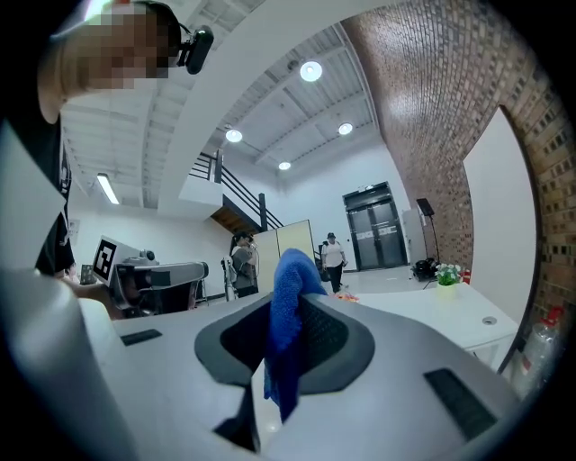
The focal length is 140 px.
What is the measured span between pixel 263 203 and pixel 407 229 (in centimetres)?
486.1

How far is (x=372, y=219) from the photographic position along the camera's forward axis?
5.049 meters

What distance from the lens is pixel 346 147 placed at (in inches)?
216.95

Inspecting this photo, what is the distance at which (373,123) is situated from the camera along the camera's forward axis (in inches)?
174.56

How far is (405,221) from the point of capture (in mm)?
3547

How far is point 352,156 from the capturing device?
5395mm

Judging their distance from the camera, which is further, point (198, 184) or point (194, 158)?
point (198, 184)

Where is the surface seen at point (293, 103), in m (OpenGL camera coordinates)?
(0.218, 4.392, -3.917)

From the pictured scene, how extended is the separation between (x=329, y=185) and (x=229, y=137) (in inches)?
181.88

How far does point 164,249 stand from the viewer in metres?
2.934

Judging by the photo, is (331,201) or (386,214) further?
(331,201)

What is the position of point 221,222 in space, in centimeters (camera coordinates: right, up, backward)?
(-232.4, 9.9, -450.1)

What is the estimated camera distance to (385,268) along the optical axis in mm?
4591

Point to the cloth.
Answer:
(288, 311)

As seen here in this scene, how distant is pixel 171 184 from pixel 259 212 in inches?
114.68

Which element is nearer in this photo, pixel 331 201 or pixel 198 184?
pixel 198 184

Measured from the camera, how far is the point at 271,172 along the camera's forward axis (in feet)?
23.423

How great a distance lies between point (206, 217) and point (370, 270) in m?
6.382

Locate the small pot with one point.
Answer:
(446, 275)
